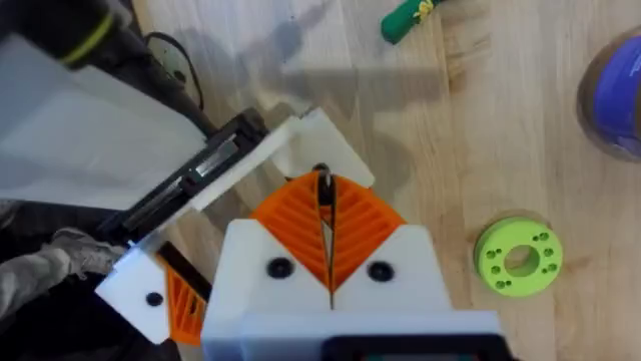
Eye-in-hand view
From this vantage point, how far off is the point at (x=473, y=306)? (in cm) 42.7 cm
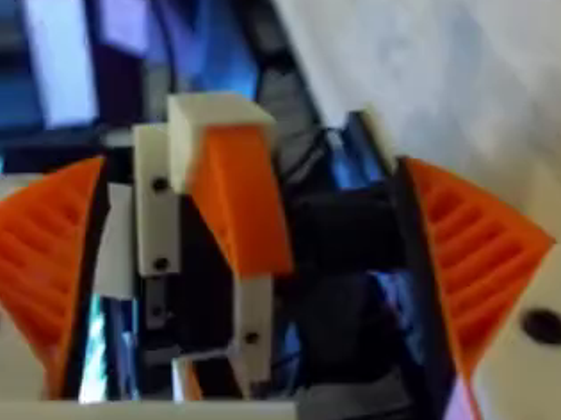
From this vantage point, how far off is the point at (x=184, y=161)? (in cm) 24.9 cm
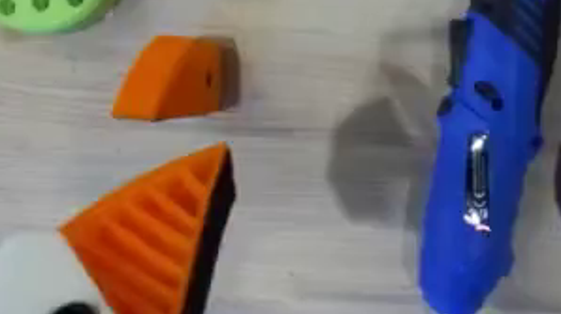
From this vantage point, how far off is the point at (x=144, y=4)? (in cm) 39.7 cm
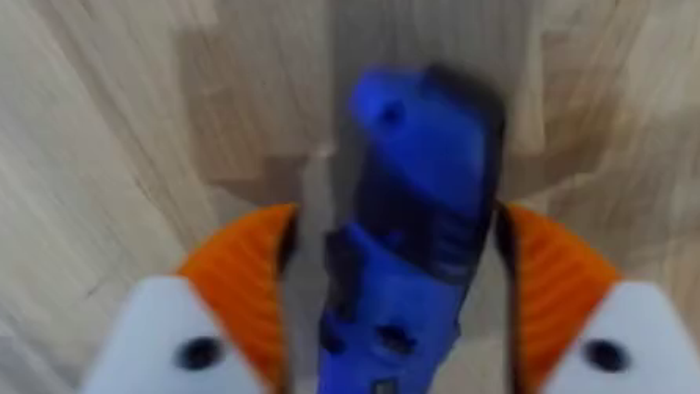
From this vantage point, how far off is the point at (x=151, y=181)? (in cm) 20.7 cm
